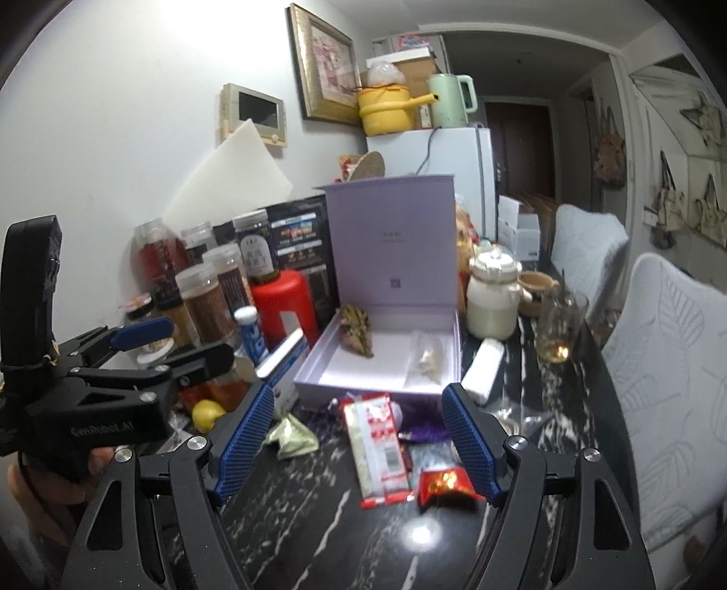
- proximity winner point 259,267 vs point 322,315: point 259,267
- point 499,122 camera depth: 107.3 in
- estimated depth of point 548,324: 14.7 in
- point 395,276 range from camera: 19.4 in
- point 150,266 depth: 14.6 in
- point 261,145 z distance from camera: 22.9 in
